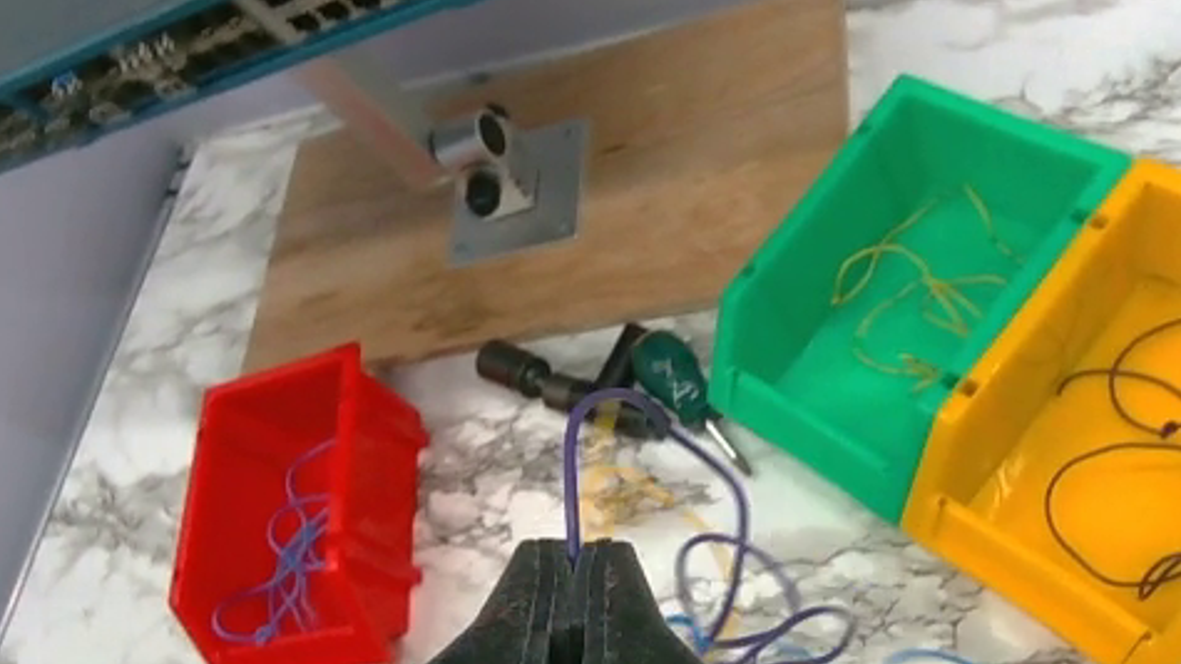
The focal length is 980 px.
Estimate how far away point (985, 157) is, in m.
0.459
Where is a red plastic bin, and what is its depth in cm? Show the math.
Pixel: (262, 421)
Endpoints: (184, 509), (410, 521)
Size in the image = √((410 - 184)² + (521 - 509)²) = 226 px
Physical size ≈ 13.1 cm
Distance from the camera = focal length · physical size / size in the image = 980 · 13.1 / 226 = 56.8 cm
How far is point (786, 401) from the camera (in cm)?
46.9
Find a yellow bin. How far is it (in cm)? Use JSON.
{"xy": [1120, 463], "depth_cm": 43.0}
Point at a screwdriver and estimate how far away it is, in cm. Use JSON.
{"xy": [667, 364], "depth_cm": 52.4}
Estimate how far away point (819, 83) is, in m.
0.580
